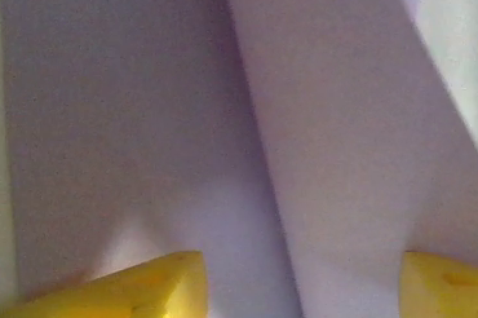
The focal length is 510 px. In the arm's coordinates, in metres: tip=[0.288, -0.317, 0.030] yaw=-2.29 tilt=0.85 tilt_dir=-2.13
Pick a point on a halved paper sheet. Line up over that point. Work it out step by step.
Halved paper sheet: pixel (380, 176)
Spot straight below the gripper: (229, 233)
Gap right in the image ≈ 0.012 m
Gap up in the image ≈ 0.018 m
Image right, in the arm's axes = (cos(yaw), sin(yaw)) = (cos(-2.29), sin(-2.29)) = (-0.659, -0.752)
Image up, in the arm's axes = (-sin(yaw), cos(yaw)) = (0.752, -0.659)
Move = gap right * image right + gap up * image up = 0.012 * (-0.659, -0.752) + 0.018 * (0.752, -0.659) = (0.006, -0.021) m
Target = tip + move = (0.288, -0.317) + (0.006, -0.021) = (0.294, -0.338) m
Length of the move = sqrt(0.006^2 + (-0.021)^2) = 0.022 m
Lined up already (within 0.02 m)? 0.022 >= 0.02, so no
